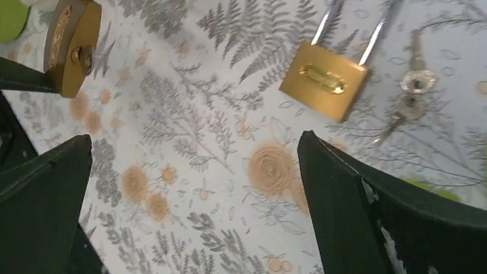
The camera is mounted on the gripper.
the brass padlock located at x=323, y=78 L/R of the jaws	right
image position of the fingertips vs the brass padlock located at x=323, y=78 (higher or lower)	lower
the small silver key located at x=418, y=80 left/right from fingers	right 15.2 centimeters
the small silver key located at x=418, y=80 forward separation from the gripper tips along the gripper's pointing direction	9.0 centimeters
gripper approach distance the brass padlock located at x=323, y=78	10.8 centimeters
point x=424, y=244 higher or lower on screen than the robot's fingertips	lower
